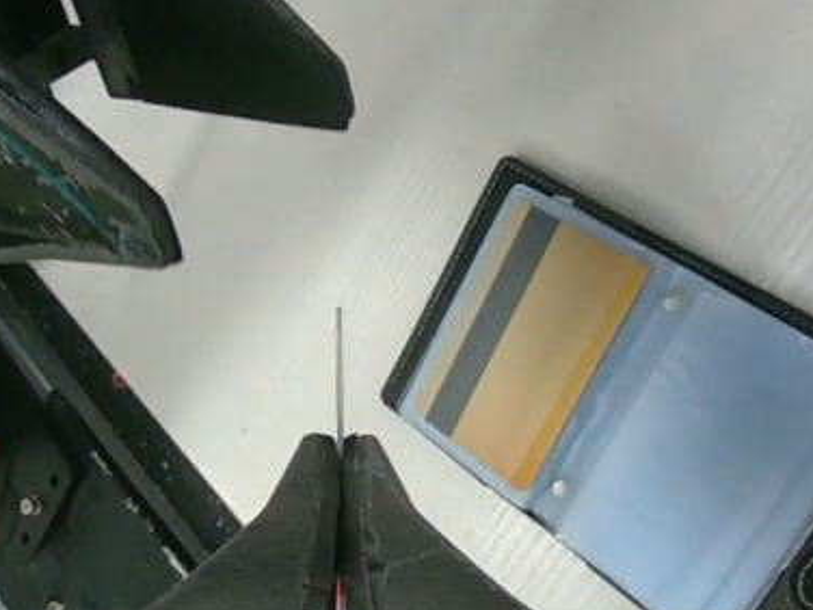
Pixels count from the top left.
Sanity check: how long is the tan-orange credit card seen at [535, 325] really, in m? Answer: Estimated 0.086 metres.
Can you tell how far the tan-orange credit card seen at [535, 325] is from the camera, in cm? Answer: Somewhere near 31.7 centimetres.
